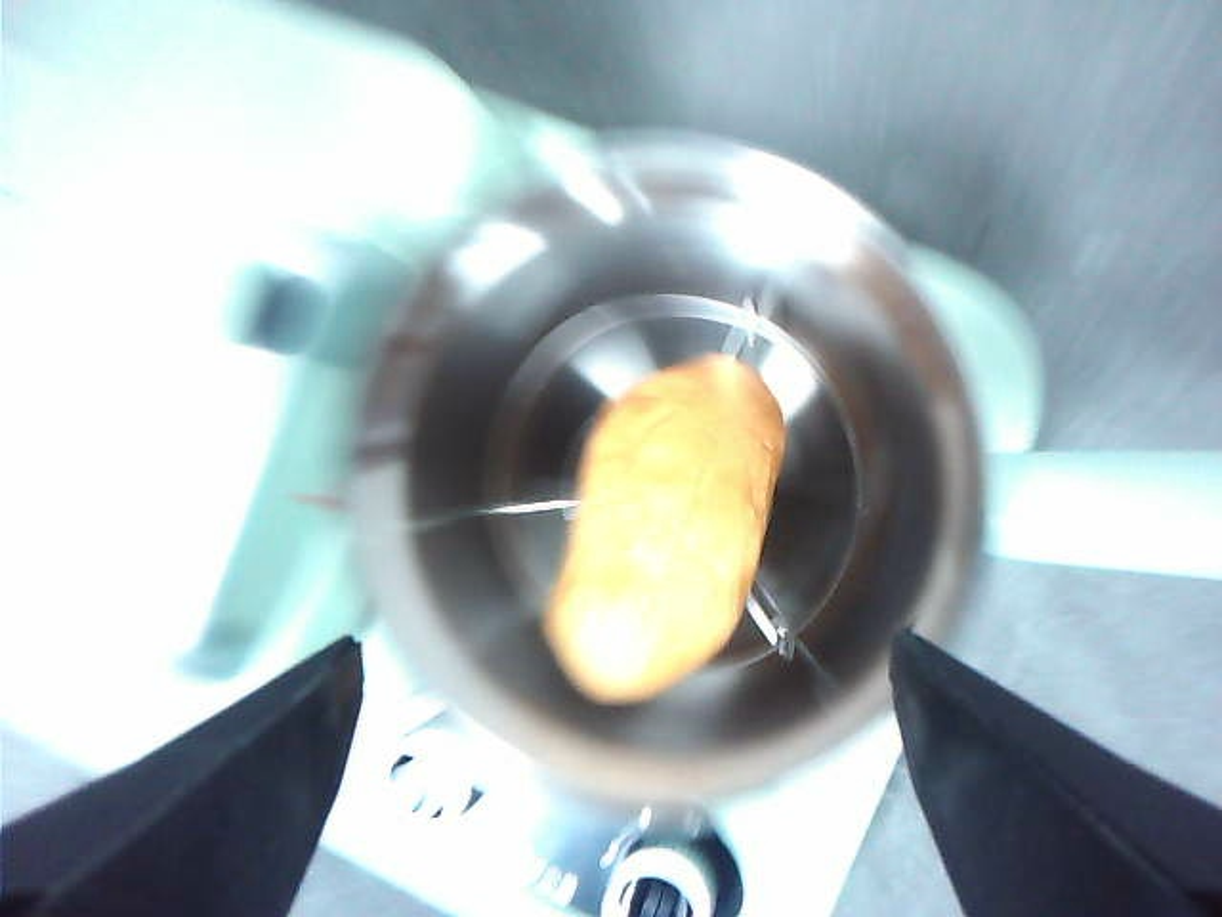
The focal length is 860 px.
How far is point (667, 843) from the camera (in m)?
0.270
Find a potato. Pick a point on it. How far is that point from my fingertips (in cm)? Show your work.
Where the fingertips would meet: pixel (633, 662), depth: about 12.3 cm
Potato: pixel (680, 457), depth: about 19.9 cm
Ahead = object depth - fingertip depth = 19.9 - 12.3 = 7.6 cm
Right of the fingertips: about 1.2 cm
Down from the fingertips: about -2.9 cm
Straight-line distance = sqrt(ahead^2 + right^2 + down^2) = sqrt(7.6^2 + 1.2^2 + (-2.9)^2) = 8.2 cm
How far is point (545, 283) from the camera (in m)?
0.205
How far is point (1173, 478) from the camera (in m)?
0.201
